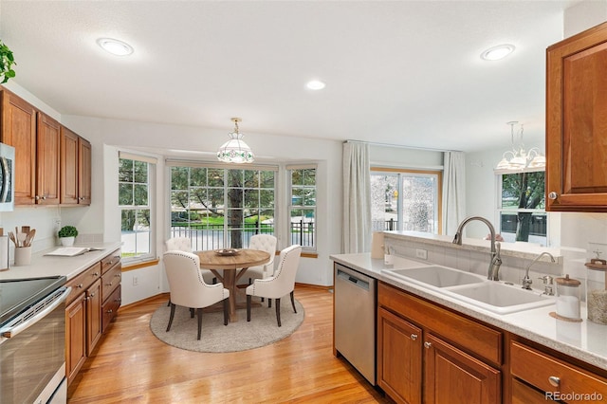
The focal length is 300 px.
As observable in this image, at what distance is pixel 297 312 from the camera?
3.93 m

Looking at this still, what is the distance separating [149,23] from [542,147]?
6134 millimetres

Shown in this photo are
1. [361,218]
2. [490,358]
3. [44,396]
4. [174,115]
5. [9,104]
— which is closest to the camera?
[490,358]

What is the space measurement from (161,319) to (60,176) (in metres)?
1.94

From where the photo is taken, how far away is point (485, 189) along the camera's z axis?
6.12 meters

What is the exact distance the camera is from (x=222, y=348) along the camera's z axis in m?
2.95

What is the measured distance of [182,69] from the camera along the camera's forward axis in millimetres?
2373

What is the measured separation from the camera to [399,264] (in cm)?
256

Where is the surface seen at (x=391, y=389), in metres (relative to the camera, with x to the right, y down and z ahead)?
(0.60, 1.28, 2.06)

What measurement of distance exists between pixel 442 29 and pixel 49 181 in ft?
10.9

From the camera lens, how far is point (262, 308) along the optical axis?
4.07 meters

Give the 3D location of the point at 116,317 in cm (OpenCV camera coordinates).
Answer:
(-233, 143, 373)

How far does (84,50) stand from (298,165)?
3482 mm

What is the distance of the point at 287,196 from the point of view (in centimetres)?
536

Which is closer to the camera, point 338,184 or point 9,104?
point 9,104

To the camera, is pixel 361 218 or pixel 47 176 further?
pixel 361 218

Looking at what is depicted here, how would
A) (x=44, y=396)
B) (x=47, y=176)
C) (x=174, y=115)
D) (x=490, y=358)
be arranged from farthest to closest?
(x=174, y=115) > (x=47, y=176) > (x=44, y=396) > (x=490, y=358)

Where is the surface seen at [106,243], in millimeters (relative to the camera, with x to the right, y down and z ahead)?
(-2348, 492, 3584)

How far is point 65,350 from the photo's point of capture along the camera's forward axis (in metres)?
2.12

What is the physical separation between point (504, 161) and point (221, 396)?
14.0ft

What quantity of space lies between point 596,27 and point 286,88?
2.07 metres

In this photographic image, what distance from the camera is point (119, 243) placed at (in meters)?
3.59

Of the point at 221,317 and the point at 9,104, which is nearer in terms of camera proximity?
the point at 9,104
